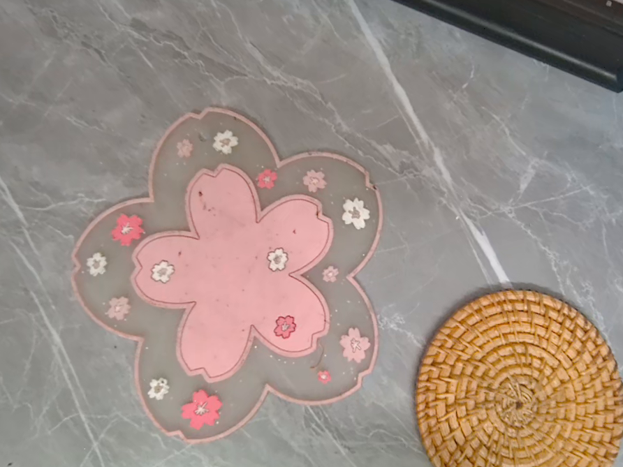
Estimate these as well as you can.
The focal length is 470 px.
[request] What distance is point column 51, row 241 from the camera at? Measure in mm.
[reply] Roughly 254 mm from the viewpoint.
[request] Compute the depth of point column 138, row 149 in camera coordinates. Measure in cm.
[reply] Approximately 26.0 cm.
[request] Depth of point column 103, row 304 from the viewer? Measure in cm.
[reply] I'd say 24.6 cm.
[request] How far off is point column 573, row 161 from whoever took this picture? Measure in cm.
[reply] Maybe 24.2 cm.
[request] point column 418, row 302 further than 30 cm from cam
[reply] no
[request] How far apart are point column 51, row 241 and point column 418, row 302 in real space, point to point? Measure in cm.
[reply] Roughly 18.5 cm in a straight line.
